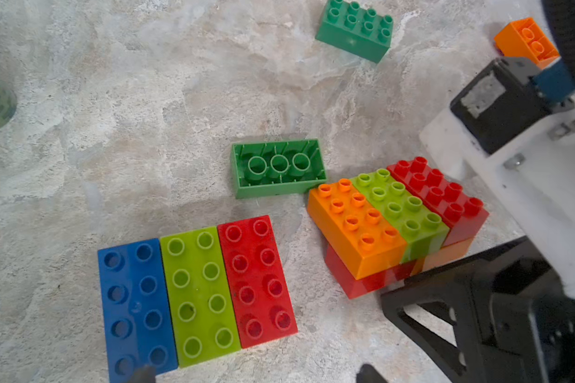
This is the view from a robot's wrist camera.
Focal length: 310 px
Question: Suppose the picture is mirrored top-to-bottom. Is the blue brick @ 135,307 then to the right or left of the lone orange brick @ 526,39?
A. left
B. right
Answer: A.

Question: Project the centers of the upturned green brick @ 277,168 and the blue brick @ 135,307 onto the image's horizontal axis. Which end of the resulting interval, right or left, comes from the blue brick @ 135,307?
A. left
B. right
Answer: A.

Question: A curtain drawn across the picture starting from the right side would cover which first, the lone orange brick @ 526,39 or the upturned green brick @ 277,168?
A. the lone orange brick
B. the upturned green brick
Answer: A.

Question: If a loop walks image rows from top to bottom, which of the lone orange brick @ 526,39 or the blue brick @ 135,307 does it hit last?
A. the blue brick
B. the lone orange brick
Answer: A.

